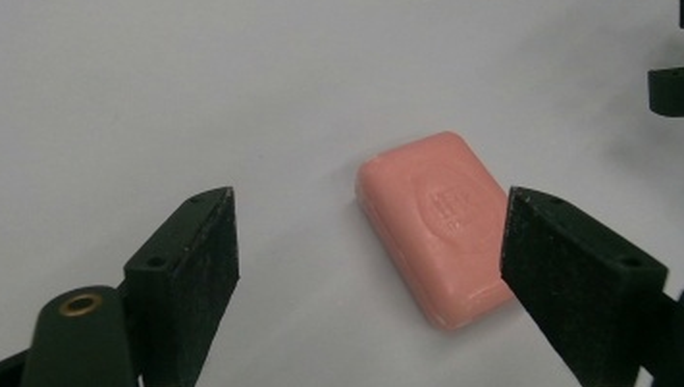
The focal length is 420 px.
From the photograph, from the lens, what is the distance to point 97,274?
0.559 ft

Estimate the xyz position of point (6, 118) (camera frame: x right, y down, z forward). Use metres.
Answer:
(-0.173, -0.039, 0.208)

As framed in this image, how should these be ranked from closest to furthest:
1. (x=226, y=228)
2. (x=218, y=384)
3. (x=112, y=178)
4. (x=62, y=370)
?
(x=62, y=370) → (x=226, y=228) → (x=218, y=384) → (x=112, y=178)

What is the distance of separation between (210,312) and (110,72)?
0.670ft

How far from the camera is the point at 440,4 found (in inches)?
11.35

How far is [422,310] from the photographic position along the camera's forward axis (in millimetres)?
175

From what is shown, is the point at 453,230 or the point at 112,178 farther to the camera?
the point at 112,178

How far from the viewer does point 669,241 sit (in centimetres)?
20.4

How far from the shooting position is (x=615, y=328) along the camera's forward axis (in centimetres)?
7.0

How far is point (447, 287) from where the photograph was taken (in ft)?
0.51

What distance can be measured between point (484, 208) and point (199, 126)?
146mm

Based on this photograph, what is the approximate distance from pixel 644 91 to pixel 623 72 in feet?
0.06

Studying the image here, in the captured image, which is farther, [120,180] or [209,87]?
[209,87]

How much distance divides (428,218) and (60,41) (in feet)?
0.78

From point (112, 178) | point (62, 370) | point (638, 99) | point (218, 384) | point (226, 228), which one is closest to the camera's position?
point (62, 370)

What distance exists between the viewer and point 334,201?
200 mm

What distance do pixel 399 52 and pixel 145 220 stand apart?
17.5cm

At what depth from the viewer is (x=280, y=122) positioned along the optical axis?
22.2 centimetres

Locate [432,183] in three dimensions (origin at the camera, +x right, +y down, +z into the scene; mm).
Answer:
(38, -4, 176)

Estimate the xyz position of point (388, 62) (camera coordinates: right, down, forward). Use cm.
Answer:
(2.8, -7.9, 25.3)

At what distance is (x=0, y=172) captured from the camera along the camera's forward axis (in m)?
0.19

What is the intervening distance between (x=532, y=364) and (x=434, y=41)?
0.19 m

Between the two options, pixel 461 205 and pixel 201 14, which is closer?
pixel 461 205
